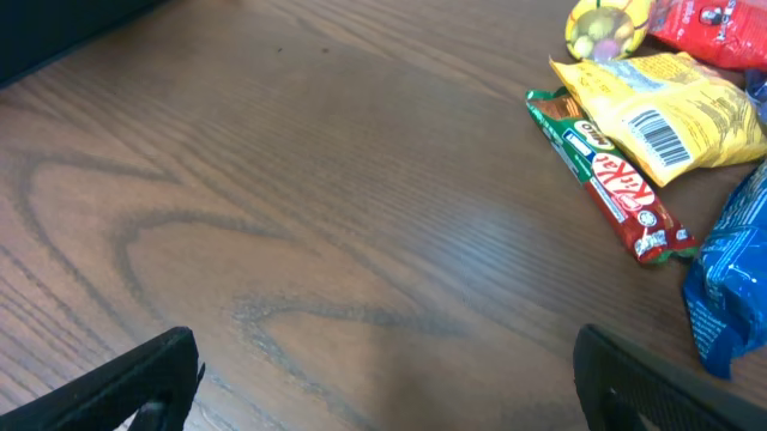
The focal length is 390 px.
Would nudging the yellow packet near (675,114) a little to the left in the camera's view make the gap between the yellow packet near (675,114) and the gripper smaller or larger? -> Smaller.
If the blue packet near (725,281) were moved across to the opposite side of the gripper, which way would it go in the image, right or left? -> Left.
When the gripper slides sideways to push the yellow packet near (675,114), which side of the gripper leads, right or left, from the camera's view? -> Right.
If objects in the photo were listed from top to bottom, which of the blue packet near (725,281) or the yellow packet near (675,114) would come later? -> The blue packet.
